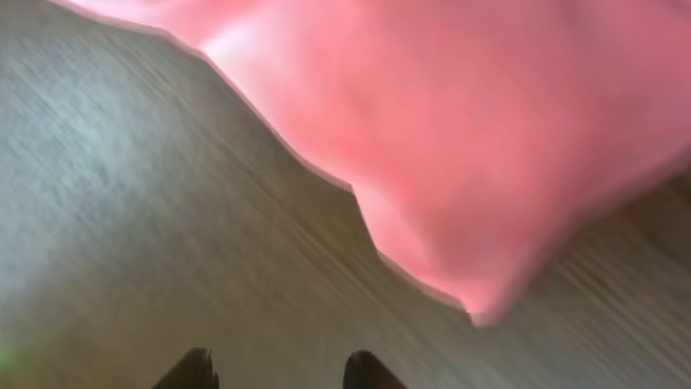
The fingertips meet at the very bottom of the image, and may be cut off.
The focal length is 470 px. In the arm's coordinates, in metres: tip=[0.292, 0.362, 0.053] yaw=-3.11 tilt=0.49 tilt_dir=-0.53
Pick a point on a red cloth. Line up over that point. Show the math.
Red cloth: pixel (494, 79)
Spot straight below the gripper: (356, 281)
Offset right in the picture ≈ 0.036 m
Offset up in the picture ≈ 0.061 m
Picture right, in the arm's axes = (cos(yaw), sin(yaw)) = (cos(-3.11), sin(-3.11)) = (-1.000, -0.032)
Picture up, in the arm's axes = (-sin(yaw), cos(yaw)) = (0.032, -1.000)
Move = offset right × picture right + offset up × picture up = 0.036 × (-1.000, -0.032) + 0.061 × (0.032, -1.000) = (-0.034, -0.062) m
Target = tip + move = (0.292, 0.362) + (-0.034, -0.062) = (0.258, 0.300) m
Length of the move = √((-0.034)² + (-0.062)²) = 0.071 m
Lined up before moving (within 0.02 m)? 0.071 ≥ 0.02, so no
